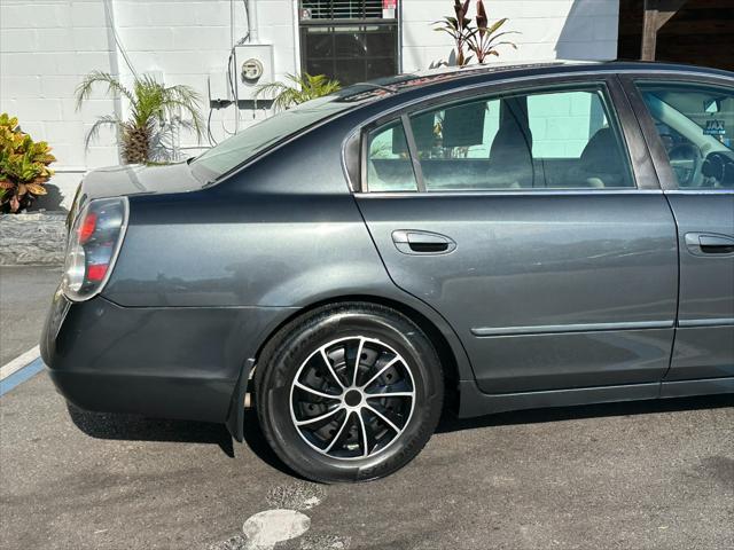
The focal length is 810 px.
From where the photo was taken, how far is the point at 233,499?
3252 millimetres

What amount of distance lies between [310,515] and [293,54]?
6525 millimetres

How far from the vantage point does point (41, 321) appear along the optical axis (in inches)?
224

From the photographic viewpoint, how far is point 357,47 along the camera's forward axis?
8.83 m

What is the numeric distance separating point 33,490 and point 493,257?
6.89ft

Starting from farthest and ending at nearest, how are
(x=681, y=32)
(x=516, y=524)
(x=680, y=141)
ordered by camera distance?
(x=681, y=32) → (x=680, y=141) → (x=516, y=524)

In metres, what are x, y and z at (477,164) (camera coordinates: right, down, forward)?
(0.46, -0.46, 3.39)

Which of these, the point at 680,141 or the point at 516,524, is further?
the point at 680,141

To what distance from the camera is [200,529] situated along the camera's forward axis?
304 cm

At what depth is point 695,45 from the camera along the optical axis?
1170cm

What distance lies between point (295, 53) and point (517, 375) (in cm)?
622

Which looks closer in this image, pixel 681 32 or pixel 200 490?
pixel 200 490

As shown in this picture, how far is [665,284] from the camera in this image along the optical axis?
332 cm

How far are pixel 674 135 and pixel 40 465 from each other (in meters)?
3.12

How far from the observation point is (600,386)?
3439mm

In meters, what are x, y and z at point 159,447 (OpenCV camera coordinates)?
(-0.94, 0.79, 3.71)

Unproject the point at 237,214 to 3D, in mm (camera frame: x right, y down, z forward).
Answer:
(-490, -229, 3096)

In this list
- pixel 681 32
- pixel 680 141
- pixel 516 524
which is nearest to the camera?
pixel 516 524

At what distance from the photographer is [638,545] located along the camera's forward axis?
288 centimetres

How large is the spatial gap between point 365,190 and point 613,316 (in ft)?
3.72

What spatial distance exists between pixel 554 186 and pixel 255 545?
1.85 metres

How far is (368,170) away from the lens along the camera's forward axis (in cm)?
326

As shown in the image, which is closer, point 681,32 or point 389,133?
point 389,133
